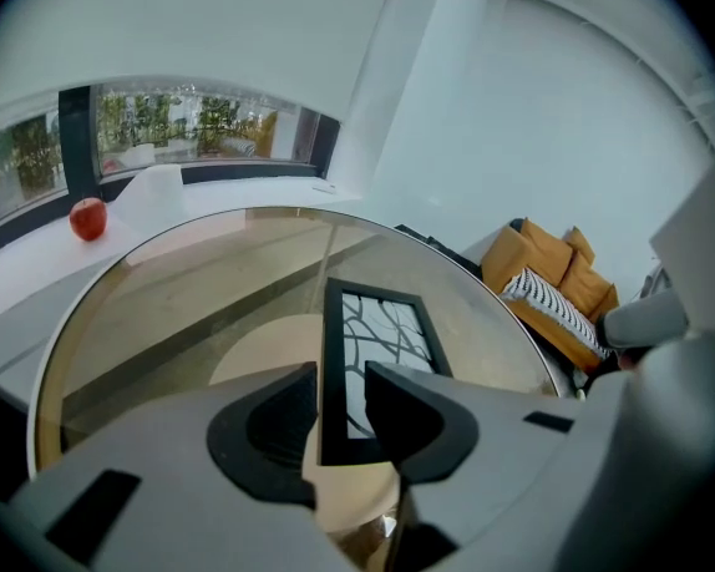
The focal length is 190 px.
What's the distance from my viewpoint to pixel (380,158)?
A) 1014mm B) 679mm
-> B
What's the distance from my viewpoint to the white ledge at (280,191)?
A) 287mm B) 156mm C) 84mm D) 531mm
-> D
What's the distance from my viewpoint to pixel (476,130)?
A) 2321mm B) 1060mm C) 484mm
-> B
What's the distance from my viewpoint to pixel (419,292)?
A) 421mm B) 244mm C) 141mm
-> A
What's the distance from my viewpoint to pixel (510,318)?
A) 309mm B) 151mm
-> A
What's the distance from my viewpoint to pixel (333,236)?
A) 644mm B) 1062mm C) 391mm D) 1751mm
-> C
